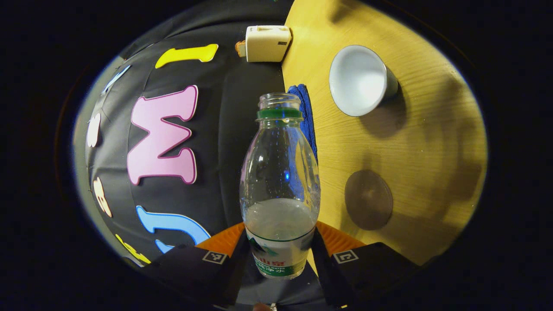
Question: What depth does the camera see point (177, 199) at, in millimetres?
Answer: 343

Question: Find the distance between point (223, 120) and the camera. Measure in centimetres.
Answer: 40.6

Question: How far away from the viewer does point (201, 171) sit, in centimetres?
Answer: 38.1

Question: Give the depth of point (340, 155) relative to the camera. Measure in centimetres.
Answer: 22.9

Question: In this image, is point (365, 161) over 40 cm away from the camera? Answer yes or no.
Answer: No

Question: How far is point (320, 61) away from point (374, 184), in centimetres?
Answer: 27.6

